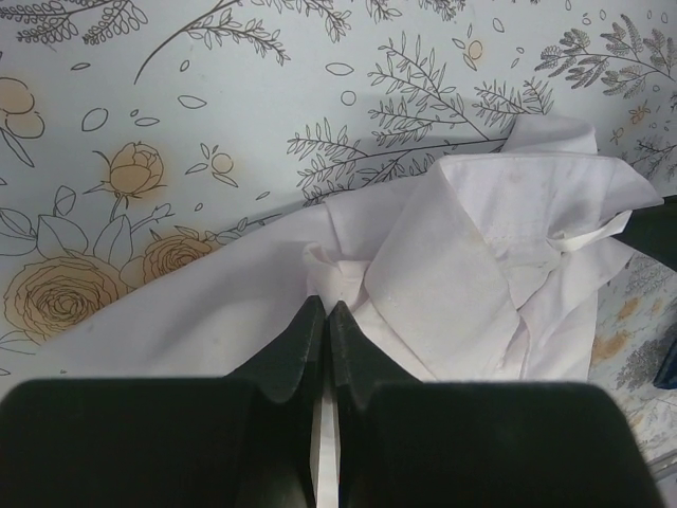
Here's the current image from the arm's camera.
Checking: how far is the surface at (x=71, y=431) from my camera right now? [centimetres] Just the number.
3.1
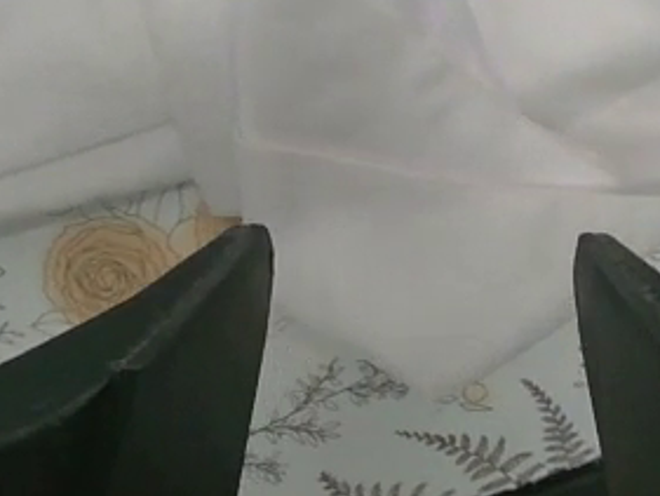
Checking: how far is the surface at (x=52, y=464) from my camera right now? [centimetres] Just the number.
7.1
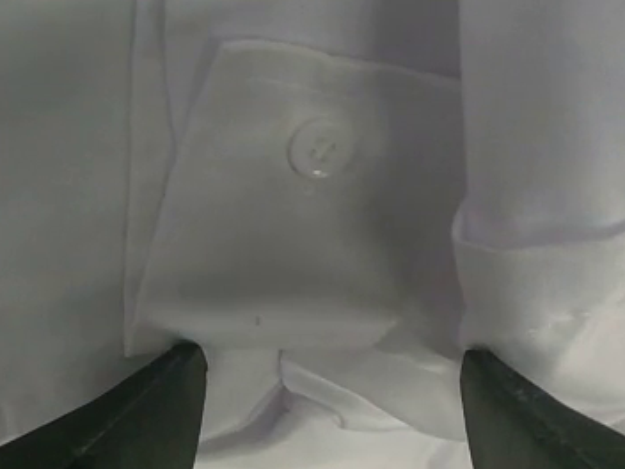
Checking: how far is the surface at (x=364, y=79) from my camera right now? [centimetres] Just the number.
12.4
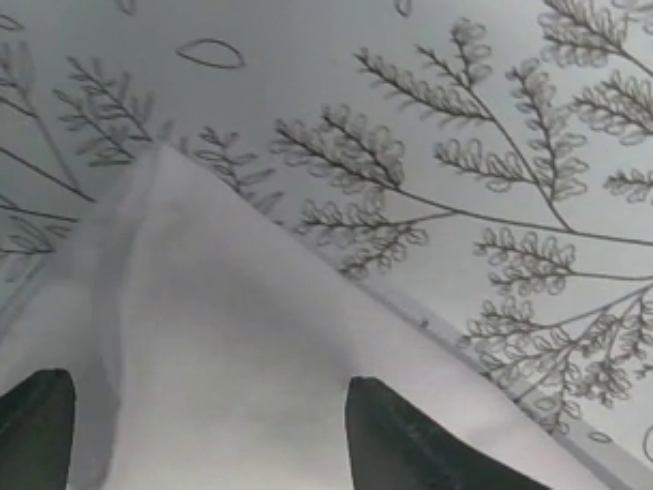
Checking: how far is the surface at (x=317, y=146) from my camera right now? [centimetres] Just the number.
15.6
